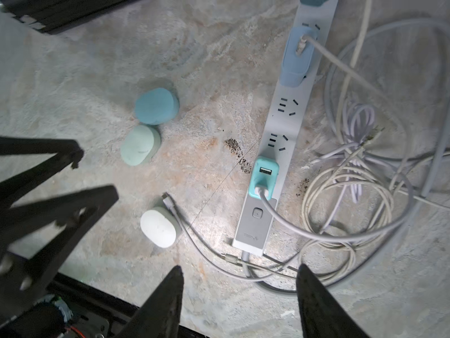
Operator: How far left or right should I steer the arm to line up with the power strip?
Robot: 9.2 cm to the right.
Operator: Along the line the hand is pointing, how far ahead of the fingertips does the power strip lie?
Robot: 21.1 cm.
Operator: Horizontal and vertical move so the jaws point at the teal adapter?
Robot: 3.2 cm to the right, then 0.0 cm up.
